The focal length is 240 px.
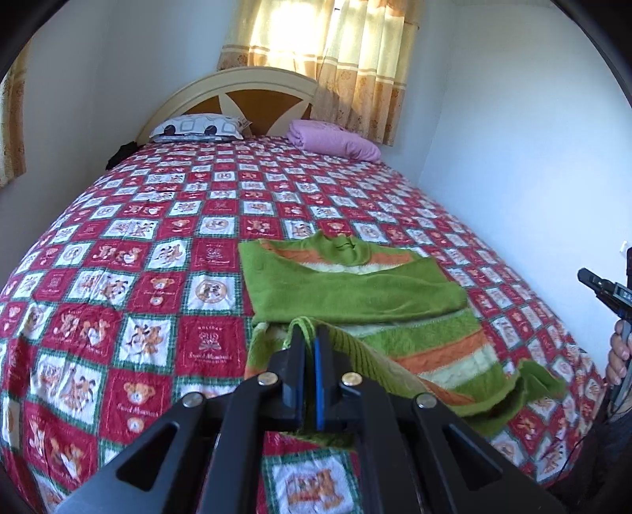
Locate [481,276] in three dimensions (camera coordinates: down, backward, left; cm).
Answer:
(1.8, -56.3, -49.4)

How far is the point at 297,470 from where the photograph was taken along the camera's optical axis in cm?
18.0

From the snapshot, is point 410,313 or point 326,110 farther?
point 326,110

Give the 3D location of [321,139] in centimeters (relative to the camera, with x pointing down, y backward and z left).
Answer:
(-76.4, -127.0, -7.5)

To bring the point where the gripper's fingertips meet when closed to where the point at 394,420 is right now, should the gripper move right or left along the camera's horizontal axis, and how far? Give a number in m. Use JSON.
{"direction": "right", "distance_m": 0.025}

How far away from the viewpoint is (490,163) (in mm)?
1367

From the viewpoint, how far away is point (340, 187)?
853 mm

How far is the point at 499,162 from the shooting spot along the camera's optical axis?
50.62 inches

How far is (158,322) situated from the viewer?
0.29m

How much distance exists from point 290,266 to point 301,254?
0.235ft

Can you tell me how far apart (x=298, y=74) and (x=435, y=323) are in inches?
71.35

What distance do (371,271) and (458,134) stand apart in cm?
209.0

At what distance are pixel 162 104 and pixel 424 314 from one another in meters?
1.97

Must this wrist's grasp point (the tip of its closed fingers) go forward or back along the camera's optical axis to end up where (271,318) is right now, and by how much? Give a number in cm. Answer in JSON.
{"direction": "forward", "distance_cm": 18.1}

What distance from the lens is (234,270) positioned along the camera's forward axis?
40.2 cm

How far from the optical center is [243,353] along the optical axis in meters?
0.28

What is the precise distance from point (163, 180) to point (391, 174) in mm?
1170

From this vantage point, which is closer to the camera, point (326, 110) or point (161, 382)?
point (161, 382)

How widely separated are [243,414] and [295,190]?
75.0 cm

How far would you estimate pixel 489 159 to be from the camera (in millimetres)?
1368

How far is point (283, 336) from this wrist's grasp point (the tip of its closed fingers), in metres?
0.19

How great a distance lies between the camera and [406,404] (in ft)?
0.23

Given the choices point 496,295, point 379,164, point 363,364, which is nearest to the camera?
point 363,364

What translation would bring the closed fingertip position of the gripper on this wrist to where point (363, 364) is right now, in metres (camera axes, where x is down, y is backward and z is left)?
(0.021, -0.003, -0.033)

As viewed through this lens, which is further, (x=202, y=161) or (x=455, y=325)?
(x=202, y=161)

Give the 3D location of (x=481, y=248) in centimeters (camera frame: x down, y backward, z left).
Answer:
(-8.1, -73.4, -64.7)

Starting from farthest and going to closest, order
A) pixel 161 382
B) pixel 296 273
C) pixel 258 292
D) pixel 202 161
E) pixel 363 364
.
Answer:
pixel 202 161, pixel 296 273, pixel 258 292, pixel 161 382, pixel 363 364
